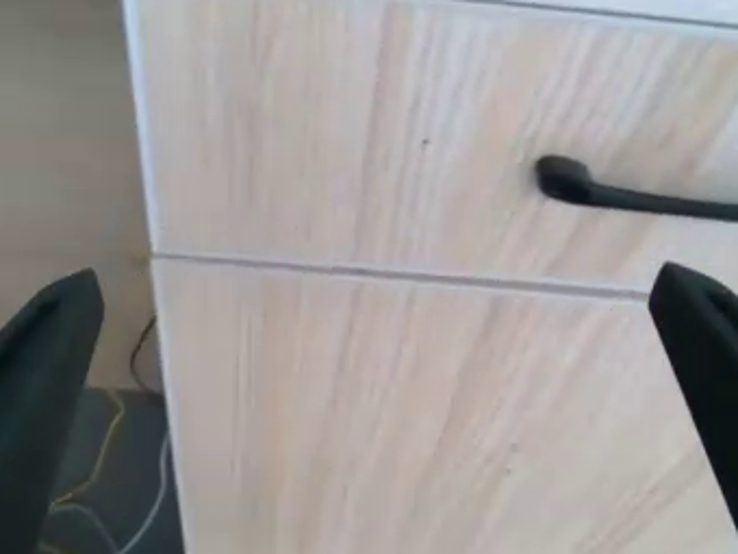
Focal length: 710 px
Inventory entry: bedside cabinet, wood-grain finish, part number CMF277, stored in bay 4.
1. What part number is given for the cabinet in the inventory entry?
The cabinet's part number is CMF277.
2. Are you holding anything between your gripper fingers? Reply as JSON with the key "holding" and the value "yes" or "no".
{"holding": "no"}
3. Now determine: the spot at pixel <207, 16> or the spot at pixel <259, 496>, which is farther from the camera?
the spot at pixel <259, 496>
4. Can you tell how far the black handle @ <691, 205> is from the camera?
0.317 metres
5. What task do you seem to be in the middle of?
Probably reaching to open a drawer
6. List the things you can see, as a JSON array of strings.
["pale wood-grain drawer fronts", "black handle", "cables", "dark grey floor", "black gripper fingers"]
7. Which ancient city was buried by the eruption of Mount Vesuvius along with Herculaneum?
Pompeii
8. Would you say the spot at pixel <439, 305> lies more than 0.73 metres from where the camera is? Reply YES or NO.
NO
